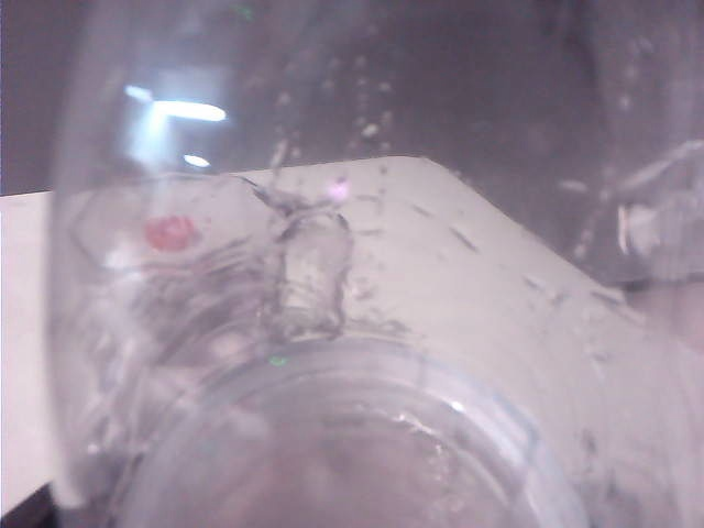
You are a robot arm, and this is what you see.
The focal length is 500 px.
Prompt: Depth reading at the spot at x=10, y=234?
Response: 35.4 centimetres

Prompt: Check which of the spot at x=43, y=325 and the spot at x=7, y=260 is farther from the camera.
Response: The spot at x=7, y=260

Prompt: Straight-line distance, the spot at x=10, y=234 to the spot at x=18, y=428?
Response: 18.5 centimetres

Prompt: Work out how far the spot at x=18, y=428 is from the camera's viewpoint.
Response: 22.4 centimetres

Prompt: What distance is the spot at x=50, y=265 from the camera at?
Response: 32.8 centimetres

